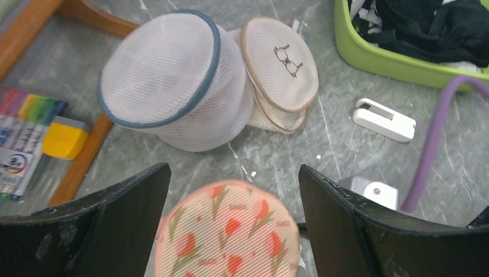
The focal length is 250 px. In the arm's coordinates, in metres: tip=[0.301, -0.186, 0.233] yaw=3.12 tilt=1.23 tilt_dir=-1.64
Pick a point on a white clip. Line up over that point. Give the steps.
White clip: at (374, 116)
Where the gripper would land: (220, 200)
Offset right in the image ≈ 0.251 m
Offset up in the image ≈ 0.141 m
Image right, in the arm's axes = (cos(yaw), sin(yaw)) = (cos(3.12), sin(3.12)) = (-1.000, 0.022)
Image up, in the arm's axes = (-sin(yaw), cos(yaw)) = (-0.022, -1.000)
Move = offset right × image right + offset up × image up = 0.251 × (-1.000, 0.022) + 0.141 × (-0.022, -1.000) = (-0.254, -0.135) m
Goal = tip + move = (0.301, -0.186) + (-0.254, -0.135) = (0.047, -0.321) m
Distance to move = √((-0.254)² + (-0.135)²) = 0.288 m
Lined up to begin with (within 0.02 m)? 0.288 ≥ 0.02, so no
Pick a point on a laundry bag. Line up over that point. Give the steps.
Laundry bag: at (173, 95)
Where the gripper would land: (220, 200)
Offset right in the image ≈ -0.057 m
Offset up in the image ≈ 0.102 m
Image right, in the arm's axes = (cos(yaw), sin(yaw)) = (cos(3.12), sin(3.12)) = (-1.000, 0.022)
Image up, in the arm's axes = (-sin(yaw), cos(yaw)) = (-0.022, -1.000)
Move = offset right × image right + offset up × image up = -0.057 × (-1.000, 0.022) + 0.102 × (-0.022, -1.000) = (0.055, -0.103) m
Goal = tip + move = (0.301, -0.186) + (0.055, -0.103) = (0.356, -0.289) m
Distance to move = √(0.055² + (-0.103)²) = 0.117 m
Lined up to begin with (within 0.02 m)? 0.117 ≥ 0.02, so no
